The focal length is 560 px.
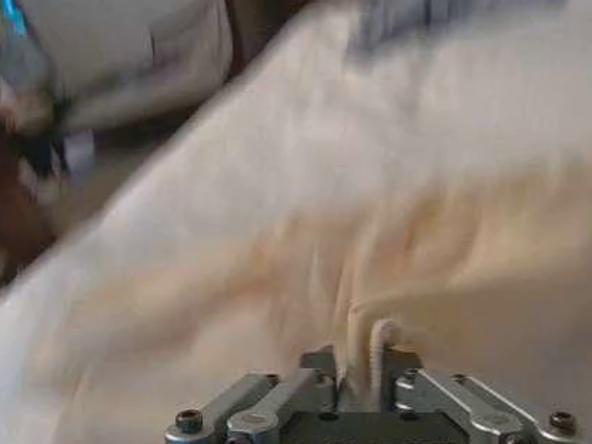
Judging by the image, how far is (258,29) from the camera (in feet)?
10.303

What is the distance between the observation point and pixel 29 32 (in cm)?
414.3

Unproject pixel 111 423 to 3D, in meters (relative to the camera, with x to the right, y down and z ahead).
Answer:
(-0.112, 0.123, 0.344)

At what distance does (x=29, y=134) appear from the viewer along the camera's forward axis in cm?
335.0

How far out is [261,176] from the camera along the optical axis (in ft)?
2.332

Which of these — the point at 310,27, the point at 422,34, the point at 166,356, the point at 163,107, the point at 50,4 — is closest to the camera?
the point at 166,356

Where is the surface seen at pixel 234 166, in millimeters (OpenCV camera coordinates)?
(-83, -75, 773)

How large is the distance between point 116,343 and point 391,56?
74.4 centimetres

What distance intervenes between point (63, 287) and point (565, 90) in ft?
1.926

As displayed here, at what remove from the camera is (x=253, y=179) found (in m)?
0.712

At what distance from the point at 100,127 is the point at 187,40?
0.806 metres

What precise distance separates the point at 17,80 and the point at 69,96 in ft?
0.969

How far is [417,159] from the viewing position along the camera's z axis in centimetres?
59.3

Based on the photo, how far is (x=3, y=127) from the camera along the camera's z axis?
10.898 feet

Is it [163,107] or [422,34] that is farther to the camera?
[163,107]

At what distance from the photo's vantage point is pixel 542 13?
85.9 cm

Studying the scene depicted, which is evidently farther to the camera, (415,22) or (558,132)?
(415,22)

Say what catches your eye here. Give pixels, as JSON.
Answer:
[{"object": "shirt", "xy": [522, 276]}]
